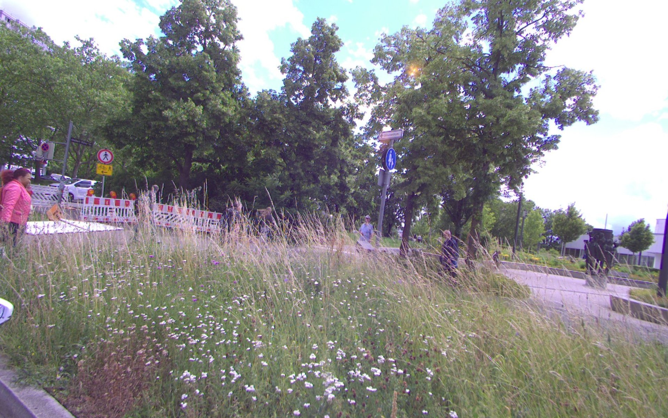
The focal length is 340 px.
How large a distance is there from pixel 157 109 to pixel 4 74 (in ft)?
77.0

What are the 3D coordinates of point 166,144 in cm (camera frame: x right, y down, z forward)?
(-778, -328, 1581)

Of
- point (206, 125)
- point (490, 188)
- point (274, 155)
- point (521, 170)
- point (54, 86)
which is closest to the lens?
point (490, 188)

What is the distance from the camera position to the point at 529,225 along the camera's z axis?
138 feet

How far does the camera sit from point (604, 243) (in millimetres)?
20246

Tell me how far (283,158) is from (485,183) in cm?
1099

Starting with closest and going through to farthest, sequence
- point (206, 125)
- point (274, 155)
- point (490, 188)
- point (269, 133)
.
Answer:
1. point (490, 188)
2. point (206, 125)
3. point (274, 155)
4. point (269, 133)

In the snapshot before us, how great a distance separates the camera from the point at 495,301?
4.76m

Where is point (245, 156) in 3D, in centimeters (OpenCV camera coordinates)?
(-458, -304, 1754)

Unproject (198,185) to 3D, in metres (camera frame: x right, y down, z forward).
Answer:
(-7.87, -1.82, 19.74)

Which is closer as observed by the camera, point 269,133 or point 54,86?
point 269,133

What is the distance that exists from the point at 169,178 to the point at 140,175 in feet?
5.36

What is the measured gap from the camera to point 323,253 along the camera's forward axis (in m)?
5.72

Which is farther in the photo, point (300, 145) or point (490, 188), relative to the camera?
point (300, 145)

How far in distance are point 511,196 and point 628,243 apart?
14.6 meters

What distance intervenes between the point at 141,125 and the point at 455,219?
2336cm

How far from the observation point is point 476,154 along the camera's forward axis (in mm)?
11375

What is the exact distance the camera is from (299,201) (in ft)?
60.6

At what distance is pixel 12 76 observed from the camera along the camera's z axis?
28.0 meters

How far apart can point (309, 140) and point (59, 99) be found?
81.6ft

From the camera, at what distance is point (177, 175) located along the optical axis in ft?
71.1

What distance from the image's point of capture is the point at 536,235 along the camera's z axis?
136ft

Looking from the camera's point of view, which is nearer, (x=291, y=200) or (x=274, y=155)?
(x=274, y=155)
